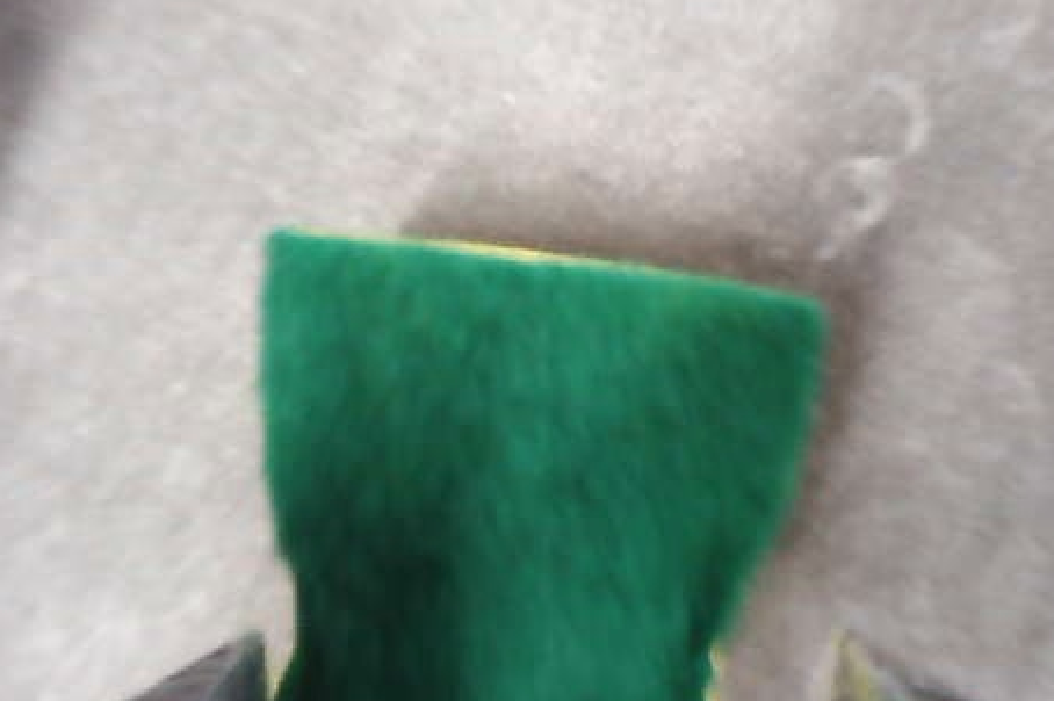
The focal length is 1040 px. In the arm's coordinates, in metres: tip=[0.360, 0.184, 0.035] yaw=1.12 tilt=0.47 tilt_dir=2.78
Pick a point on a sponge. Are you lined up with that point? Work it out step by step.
Sponge: pixel (523, 579)
Where the gripper would land: (551, 660)
Offset right in the picture ≈ -0.003 m
Offset up in the picture ≈ 0.010 m
Picture right, in the arm's axes = (cos(yaw), sin(yaw)) = (cos(1.12), sin(1.12)) = (0.436, 0.900)
Picture up, in the arm's axes = (-sin(yaw), cos(yaw)) = (-0.900, 0.436)
Move = offset right * picture right + offset up * picture up = -0.003 * (0.436, 0.900) + 0.010 * (-0.900, 0.436) = (-0.010, 0.002) m
Goal = tip + move = (0.360, 0.184) + (-0.010, 0.002) = (0.350, 0.186) m
Length of the move = sqrt((-0.010)^2 + 0.002^2) = 0.010 m
Lined up (within 0.02 m)? 0.010 < 0.02, so yes
